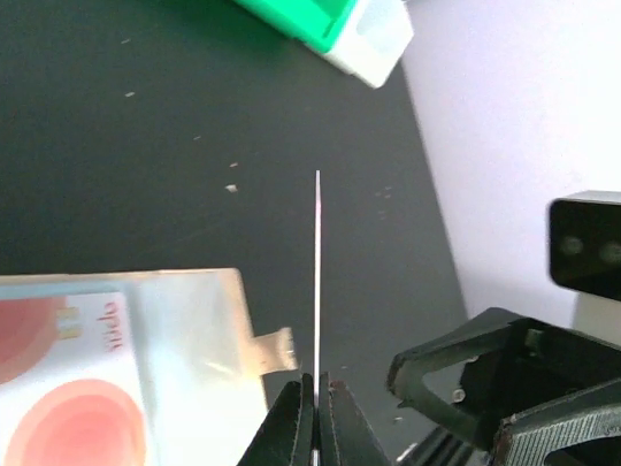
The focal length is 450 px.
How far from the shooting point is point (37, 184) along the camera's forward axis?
0.180 metres

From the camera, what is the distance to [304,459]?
0.061 metres

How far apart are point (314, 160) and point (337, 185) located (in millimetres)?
37

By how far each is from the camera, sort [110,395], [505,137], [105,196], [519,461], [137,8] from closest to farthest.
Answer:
[519,461] → [110,395] → [105,196] → [137,8] → [505,137]

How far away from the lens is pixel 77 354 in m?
0.166

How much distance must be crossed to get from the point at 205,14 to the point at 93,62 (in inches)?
4.61

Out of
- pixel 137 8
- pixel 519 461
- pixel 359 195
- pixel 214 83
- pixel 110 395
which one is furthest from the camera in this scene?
pixel 359 195

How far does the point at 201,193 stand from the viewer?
10.20 inches

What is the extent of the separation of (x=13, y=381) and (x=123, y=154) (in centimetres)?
11.4

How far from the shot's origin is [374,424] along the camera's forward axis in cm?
35.5

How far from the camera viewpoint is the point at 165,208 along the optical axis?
0.233 meters

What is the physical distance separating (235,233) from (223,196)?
23mm

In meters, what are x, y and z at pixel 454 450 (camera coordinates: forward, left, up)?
(0.471, -0.154, -0.232)

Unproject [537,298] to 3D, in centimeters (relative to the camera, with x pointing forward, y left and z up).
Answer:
(69.2, -35.3, -10.2)

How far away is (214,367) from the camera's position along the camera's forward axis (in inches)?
8.88

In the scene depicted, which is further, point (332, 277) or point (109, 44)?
point (332, 277)

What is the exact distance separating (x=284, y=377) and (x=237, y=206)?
11.0 centimetres

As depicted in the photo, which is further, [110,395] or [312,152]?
[312,152]

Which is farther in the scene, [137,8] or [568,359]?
[137,8]

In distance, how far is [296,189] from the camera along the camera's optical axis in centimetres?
34.9

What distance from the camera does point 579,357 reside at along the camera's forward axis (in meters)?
0.185

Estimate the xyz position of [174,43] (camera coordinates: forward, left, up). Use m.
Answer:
(0.276, 0.082, 0.115)

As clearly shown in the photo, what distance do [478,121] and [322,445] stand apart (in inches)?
30.67
